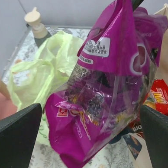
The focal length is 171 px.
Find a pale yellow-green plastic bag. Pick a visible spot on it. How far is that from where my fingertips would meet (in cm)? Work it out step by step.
Where the fingertips would meet: pixel (89, 108), depth ≈ 14.9 cm
Pale yellow-green plastic bag: pixel (38, 73), depth ≈ 42.4 cm
Ahead = object depth - fingertip depth = 42.4 - 14.9 = 27.5 cm
Right of the fingertips ≈ -13.0 cm
Down from the fingertips ≈ -5.4 cm
Straight-line distance = √(ahead² + right² + down²) = √(27.5² + (-13.0)² + (-5.4)²) = 30.9 cm
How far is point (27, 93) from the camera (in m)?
0.395
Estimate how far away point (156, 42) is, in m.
0.180
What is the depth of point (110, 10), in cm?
12.6
